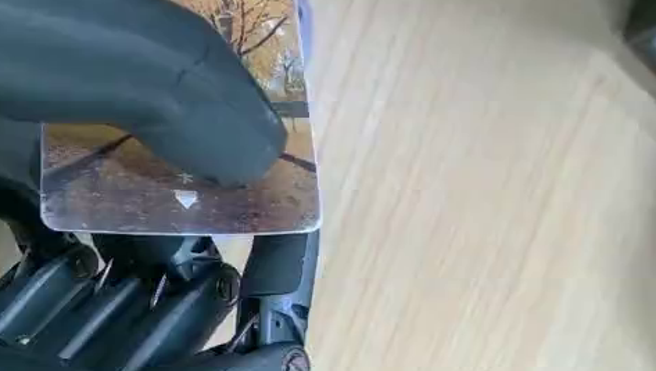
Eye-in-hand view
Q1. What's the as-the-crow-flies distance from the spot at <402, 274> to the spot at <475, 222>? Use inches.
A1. 1.7 in

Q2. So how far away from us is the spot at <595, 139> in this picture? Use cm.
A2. 30.6 cm

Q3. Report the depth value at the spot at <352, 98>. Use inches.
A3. 8.9 in

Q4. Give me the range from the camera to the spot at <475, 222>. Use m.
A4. 0.266 m

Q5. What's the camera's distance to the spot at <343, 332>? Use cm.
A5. 23.2 cm

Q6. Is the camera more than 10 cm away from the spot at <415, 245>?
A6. yep

